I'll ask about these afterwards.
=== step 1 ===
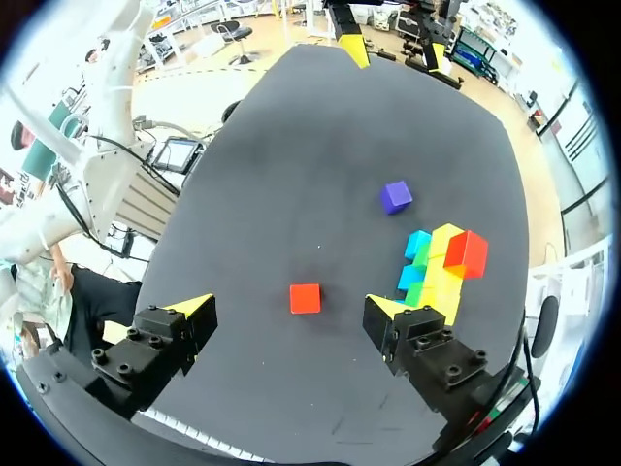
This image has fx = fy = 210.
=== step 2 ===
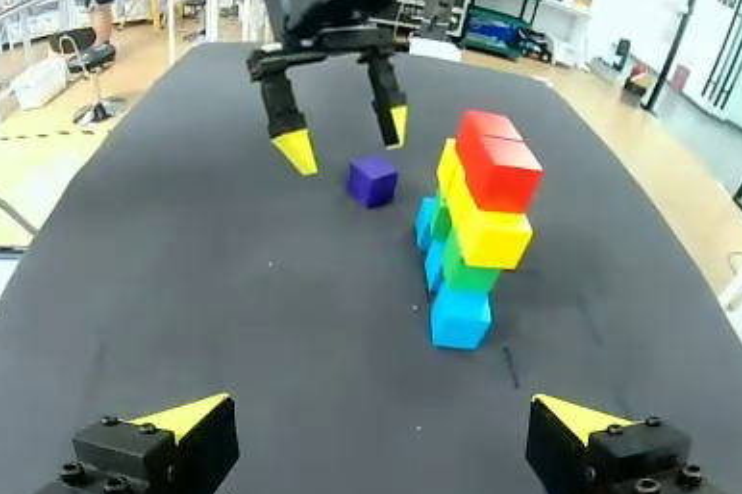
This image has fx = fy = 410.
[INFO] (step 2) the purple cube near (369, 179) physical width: 4.3 centimetres
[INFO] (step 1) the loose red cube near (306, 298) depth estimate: 20.0 centimetres
